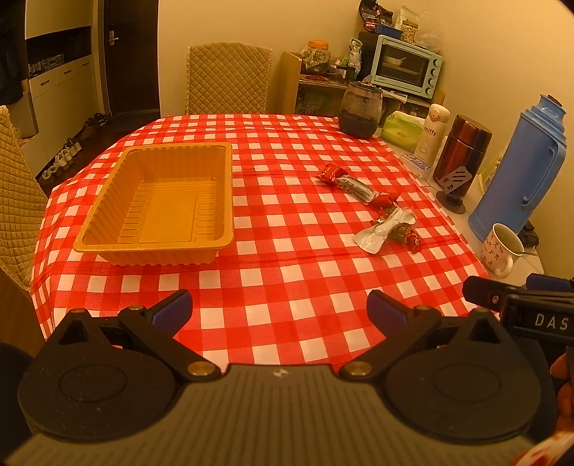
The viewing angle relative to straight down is 46°.
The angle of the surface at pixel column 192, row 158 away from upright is 16°.
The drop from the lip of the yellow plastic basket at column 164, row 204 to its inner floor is 6 cm.
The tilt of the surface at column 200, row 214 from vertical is 90°.
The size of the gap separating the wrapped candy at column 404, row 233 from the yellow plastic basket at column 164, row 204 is 27 cm.
